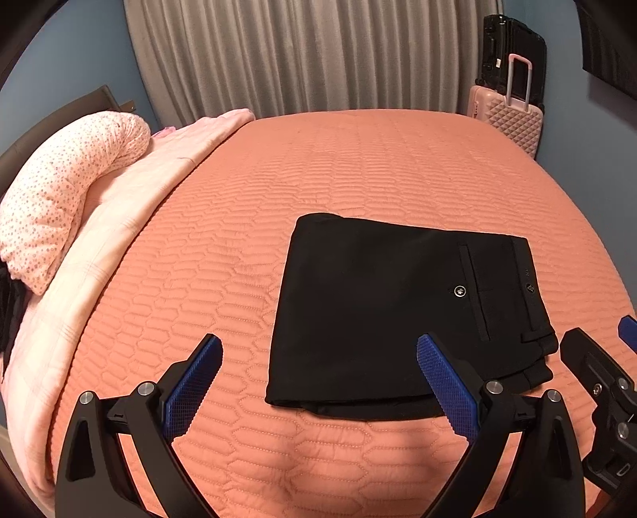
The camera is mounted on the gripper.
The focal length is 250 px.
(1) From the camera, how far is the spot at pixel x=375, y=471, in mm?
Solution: Looks like 160 mm.
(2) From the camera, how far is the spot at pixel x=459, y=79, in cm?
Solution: Estimated at 95.5 cm.
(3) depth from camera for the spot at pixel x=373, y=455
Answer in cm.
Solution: Roughly 17.1 cm from the viewpoint.
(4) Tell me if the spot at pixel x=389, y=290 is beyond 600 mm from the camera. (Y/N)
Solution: N
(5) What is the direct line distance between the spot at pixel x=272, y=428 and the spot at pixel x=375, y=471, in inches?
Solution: It's about 4.2 in.
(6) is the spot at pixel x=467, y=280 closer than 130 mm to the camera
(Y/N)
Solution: N
